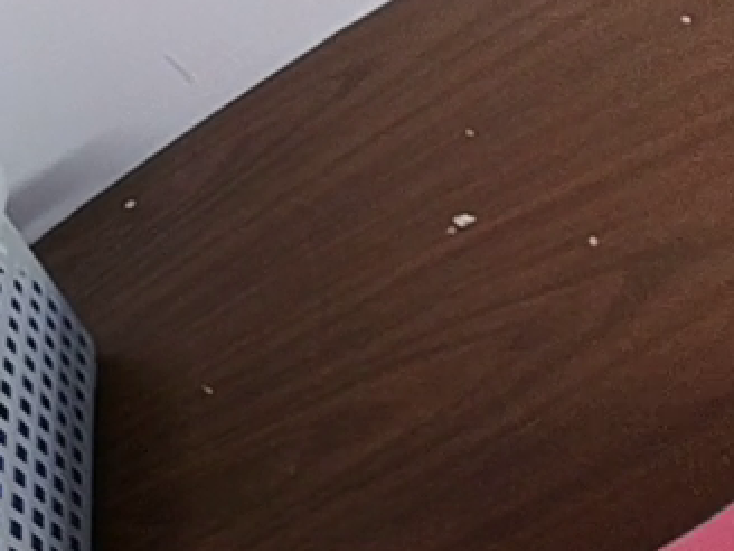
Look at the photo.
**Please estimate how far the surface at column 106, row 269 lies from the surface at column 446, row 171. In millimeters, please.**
197 millimeters.

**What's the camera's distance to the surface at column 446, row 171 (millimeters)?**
318 millimeters.

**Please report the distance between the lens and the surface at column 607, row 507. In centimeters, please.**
21.1 centimeters.

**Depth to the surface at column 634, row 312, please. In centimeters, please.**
24.4 centimeters.

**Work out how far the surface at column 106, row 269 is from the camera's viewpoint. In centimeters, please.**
39.7 centimeters.

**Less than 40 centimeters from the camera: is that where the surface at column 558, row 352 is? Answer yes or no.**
Yes.

